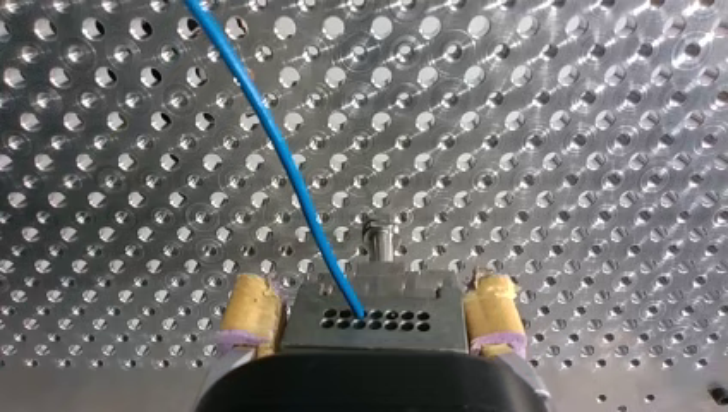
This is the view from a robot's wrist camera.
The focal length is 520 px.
**Question:** Tell me how far into the scene the point at (x=361, y=206) sits, measured from the camera. (in mm) Answer in JSON.
**Answer:** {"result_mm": 254}

**Question:** I'd like the distance from the camera to the thin post at (x=380, y=239). (in mm) Answer in JSON.
**Answer:** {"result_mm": 253}

**Question:** Depth estimate for the point at (x=668, y=340), please. (in mm) Answer in JSON.
**Answer:** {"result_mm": 295}

**Question:** Judge whether the bench at (x=558, y=129) lies more than 100 millimeters away from the camera. Answer in JSON.
**Answer:** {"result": true}

**Question:** Work out how far the thin post at (x=380, y=239) is from the bench at (x=558, y=129). (in mm) Answer in JSON.
**Answer:** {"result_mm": 96}

